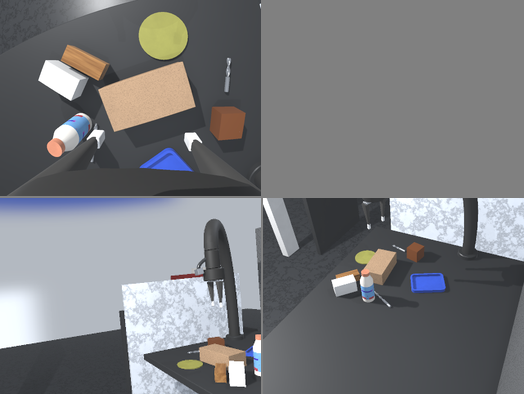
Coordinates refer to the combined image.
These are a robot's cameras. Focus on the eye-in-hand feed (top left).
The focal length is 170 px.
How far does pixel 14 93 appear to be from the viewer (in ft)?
1.323

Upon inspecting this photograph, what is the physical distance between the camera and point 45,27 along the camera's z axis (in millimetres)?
1017

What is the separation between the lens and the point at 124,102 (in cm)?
31.4

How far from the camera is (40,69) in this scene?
38.1 centimetres

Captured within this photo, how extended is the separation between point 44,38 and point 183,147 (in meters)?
0.423

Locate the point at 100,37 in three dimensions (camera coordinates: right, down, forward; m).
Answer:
(-0.065, -0.131, 0.351)

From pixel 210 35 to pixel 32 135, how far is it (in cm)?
51.5

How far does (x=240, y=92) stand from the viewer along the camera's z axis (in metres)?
0.339

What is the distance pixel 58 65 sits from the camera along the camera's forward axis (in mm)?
332

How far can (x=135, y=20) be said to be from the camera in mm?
336

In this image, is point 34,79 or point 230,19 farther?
point 34,79

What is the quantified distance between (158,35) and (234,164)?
0.379 meters

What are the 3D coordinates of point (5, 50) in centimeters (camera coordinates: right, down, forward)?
(-100.8, -36.6, 108.5)

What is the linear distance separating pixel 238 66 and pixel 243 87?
0.051m

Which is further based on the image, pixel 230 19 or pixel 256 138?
pixel 256 138

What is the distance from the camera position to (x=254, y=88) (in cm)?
33.3

